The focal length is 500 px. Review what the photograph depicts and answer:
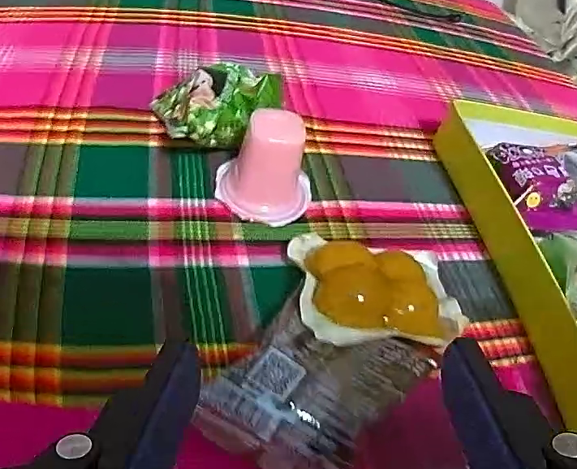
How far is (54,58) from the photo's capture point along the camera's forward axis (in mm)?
281

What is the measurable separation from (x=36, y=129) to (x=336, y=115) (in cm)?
17.5

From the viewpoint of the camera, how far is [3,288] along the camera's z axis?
0.571 ft

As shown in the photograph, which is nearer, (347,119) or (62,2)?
(347,119)

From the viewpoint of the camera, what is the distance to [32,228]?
7.70 inches

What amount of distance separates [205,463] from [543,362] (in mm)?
151

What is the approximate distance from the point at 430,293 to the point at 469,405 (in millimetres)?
103

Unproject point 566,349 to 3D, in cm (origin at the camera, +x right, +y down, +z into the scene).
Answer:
(11.7, 4.9, 18.4)

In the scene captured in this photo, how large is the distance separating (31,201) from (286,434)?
0.15 m

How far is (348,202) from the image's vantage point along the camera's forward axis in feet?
0.82

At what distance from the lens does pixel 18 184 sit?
210 mm

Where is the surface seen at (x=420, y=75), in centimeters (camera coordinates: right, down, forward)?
(10.2, -12.4, 36.6)

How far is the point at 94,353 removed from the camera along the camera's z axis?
167mm

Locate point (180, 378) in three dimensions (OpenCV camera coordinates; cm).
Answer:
(-2.3, 3.0, 10.1)

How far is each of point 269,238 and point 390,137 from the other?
0.12 m

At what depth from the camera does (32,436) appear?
141mm

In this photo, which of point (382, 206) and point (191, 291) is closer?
point (191, 291)

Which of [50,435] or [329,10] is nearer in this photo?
[50,435]

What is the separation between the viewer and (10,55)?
275 millimetres

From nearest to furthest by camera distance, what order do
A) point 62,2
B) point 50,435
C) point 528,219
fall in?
point 50,435, point 528,219, point 62,2

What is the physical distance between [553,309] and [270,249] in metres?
0.13

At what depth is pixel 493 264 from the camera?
0.24 meters

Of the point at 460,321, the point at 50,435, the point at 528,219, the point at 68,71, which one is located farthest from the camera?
the point at 68,71
